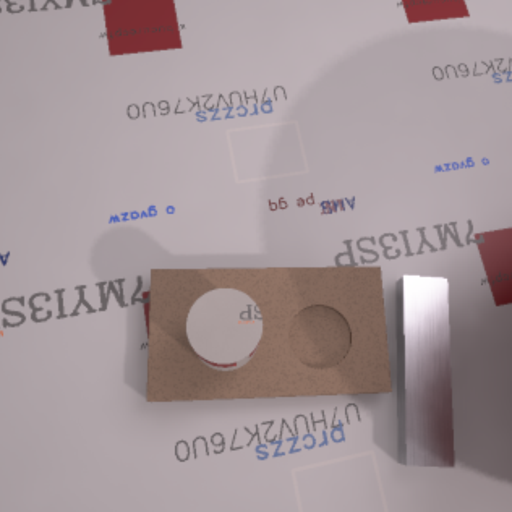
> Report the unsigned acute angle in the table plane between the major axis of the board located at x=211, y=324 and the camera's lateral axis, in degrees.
1 degree
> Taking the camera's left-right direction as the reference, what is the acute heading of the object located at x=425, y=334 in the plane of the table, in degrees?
86 degrees
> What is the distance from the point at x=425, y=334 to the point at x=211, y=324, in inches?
5 inches
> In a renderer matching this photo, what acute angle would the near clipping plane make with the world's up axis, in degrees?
74 degrees
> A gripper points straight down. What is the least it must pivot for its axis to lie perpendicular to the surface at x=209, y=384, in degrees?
0 degrees
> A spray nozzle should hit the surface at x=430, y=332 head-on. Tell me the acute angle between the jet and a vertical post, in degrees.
0 degrees
